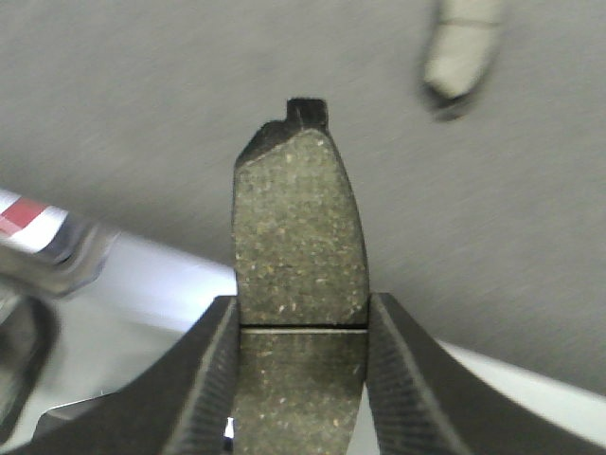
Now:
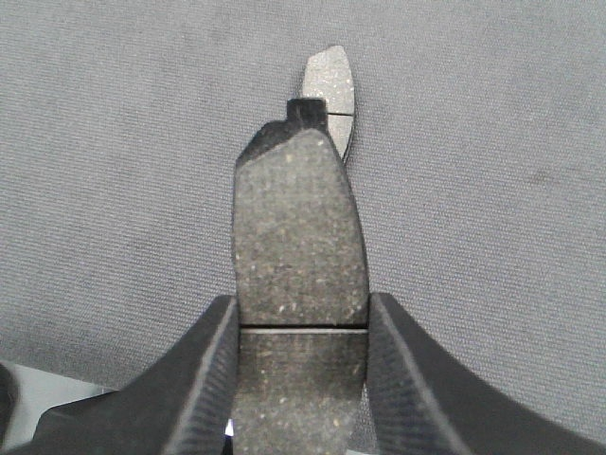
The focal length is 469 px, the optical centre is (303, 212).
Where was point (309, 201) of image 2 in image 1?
moved
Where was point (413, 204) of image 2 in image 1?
[544, 119]
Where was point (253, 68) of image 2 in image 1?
out of view
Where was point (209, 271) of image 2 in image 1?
hidden
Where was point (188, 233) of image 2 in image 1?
hidden
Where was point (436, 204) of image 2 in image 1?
[567, 120]
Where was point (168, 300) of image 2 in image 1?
hidden
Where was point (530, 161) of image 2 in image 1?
out of view
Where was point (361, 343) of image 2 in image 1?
moved
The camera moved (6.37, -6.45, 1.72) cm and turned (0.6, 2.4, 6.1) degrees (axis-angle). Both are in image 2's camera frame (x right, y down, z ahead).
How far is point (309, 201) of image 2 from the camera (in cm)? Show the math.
In image 1: it moved, so can't triangulate
Depth by eye: about 11.6 cm
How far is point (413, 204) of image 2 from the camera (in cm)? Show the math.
In image 1: (544, 119)
Lens distortion: small
Without the rotation = (544, 119) rotated by (-0.6, -2.4, -6.1) degrees = (509, 102)
Parallax in y = 102 - 204 = -102 px
Pixels from centre = 102 - 212 = -110 px
Depth = (focal length * move down - pixels from centre * move ahead) / parallax = (469 * (-6.45) - (-110) * 1.72) / (-102) = (-3025.05 - (-189.2)) / (-102) = -2835.85 / (-102) = 27.8 cm
